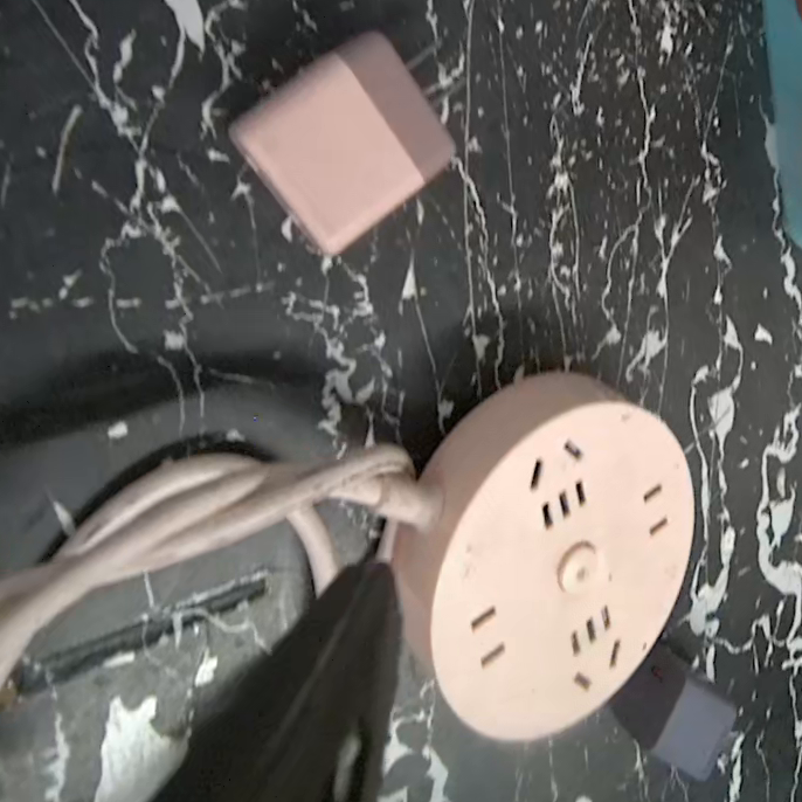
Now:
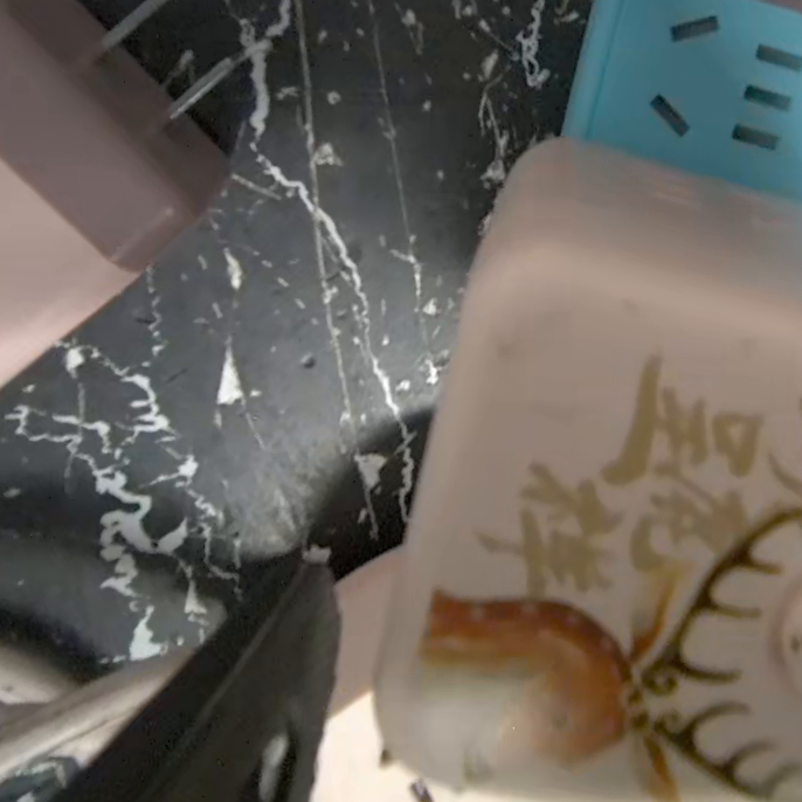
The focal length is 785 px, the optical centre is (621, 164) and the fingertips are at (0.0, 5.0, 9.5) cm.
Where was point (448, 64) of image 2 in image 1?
[536, 99]
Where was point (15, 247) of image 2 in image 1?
[378, 164]
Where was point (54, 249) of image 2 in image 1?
[396, 167]
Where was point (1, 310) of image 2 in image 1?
[365, 197]
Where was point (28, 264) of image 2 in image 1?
[382, 174]
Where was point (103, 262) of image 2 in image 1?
[416, 174]
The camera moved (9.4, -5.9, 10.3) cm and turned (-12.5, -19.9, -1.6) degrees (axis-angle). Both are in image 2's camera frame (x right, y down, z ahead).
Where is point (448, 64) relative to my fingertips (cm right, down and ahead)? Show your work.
In image 1: (536, 99)
Lens distortion: small
Corrected for the turn = (536, 99) rotated by (12.5, 19.9, 1.6) degrees = (821, -84)
Parallax in x = 821 - 448 = 373 px
Pixels from centre = 821 - 621 = 200 px
Depth = (focal length * move right - pixels from centre * move ahead) / parallax = (785 * 9.4 - 200 * 10.3) / 373 = (7379 - 2060) / 373 = 5319 / 373 = 14.3 cm
Right of the camera = (x - centre x) * depth / focal length = (448 - 621) * 14.3 / 785 = -3.2 cm
Down from the camera = (y - centre y) * depth / focal length = (64 - 164) * 14.3 / 785 = -1.8 cm
Offset = (right, down, depth) - fingertips = (-3.2, -1.8, 14.3) - (0.0, 5.0, 9.5) = (-3.2, -6.8, 4.8) cm
Would the fingertips close on that exact spot? no
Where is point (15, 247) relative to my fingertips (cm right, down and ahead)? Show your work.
In image 1: (378, 164)
Lens distortion: small
Corrected for the turn = (378, 164) rotated by (12.5, 19.9, 1.6) degrees = (659, -11)
Parallax in x = 659 - 15 = 644 px
Pixels from centre = 659 - 621 = 38 px
Depth = (focal length * move right - pixels from centre * move ahead) / parallax = (785 * 9.4 - 38 * 10.3) / 644 = (7379 - 391.4) / 644 = 6987.6 / 644 = 10.9 cm
Right of the camera = (x - centre x) * depth / focal length = (15 - 621) * 10.9 / 785 = -8.4 cm
Down from the camera = (y - centre y) * depth / focal length = (247 - 164) * 10.9 / 785 = 1.2 cm
Offset = (right, down, depth) - fingertips = (-8.4, 1.2, 10.9) - (0.0, 5.0, 9.5) = (-8.4, -3.8, 1.4) cm
Would the fingertips close on that exact spot? no
